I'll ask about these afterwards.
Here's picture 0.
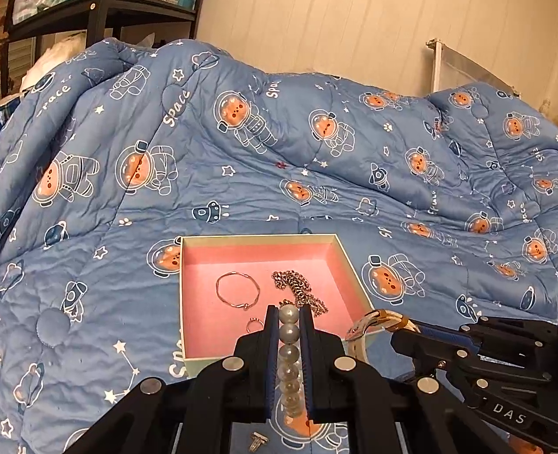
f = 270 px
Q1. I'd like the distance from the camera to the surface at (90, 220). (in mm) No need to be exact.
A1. I'd say 326 millimetres.

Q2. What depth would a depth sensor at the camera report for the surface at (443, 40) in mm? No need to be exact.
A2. About 943 millimetres.

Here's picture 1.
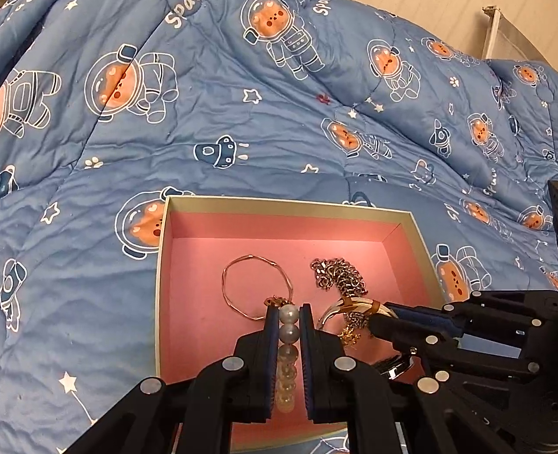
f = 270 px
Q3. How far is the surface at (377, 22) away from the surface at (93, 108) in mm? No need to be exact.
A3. ~423 millimetres

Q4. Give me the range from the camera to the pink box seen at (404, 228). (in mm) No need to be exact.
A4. Its depth is about 221 millimetres.

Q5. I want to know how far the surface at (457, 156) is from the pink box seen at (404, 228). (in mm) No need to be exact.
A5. 288 millimetres or so.

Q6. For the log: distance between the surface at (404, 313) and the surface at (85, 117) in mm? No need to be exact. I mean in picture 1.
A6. Roughly 325 millimetres.

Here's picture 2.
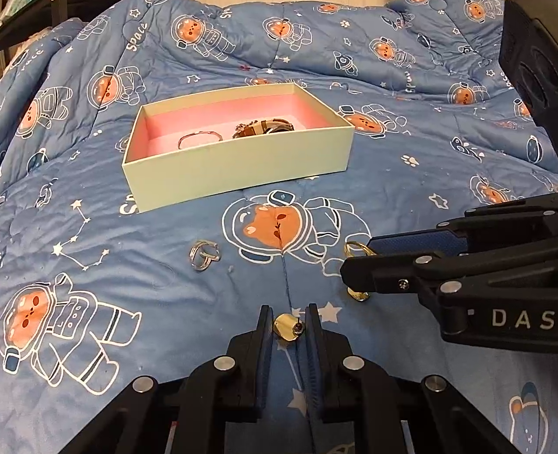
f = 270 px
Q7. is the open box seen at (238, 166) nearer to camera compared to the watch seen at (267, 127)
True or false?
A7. true

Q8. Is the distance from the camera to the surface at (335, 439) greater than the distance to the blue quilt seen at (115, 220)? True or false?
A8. false

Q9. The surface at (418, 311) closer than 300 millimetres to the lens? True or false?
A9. true

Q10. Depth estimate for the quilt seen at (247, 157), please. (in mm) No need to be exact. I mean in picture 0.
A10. About 491 millimetres from the camera.

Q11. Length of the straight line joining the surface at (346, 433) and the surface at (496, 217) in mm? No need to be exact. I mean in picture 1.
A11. 460 millimetres

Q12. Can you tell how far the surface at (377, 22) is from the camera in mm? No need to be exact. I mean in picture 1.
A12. It's roughly 325 millimetres from the lens.

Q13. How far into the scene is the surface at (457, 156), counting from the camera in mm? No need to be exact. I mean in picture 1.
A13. About 384 millimetres.

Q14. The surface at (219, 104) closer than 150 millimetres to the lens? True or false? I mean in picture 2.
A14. false

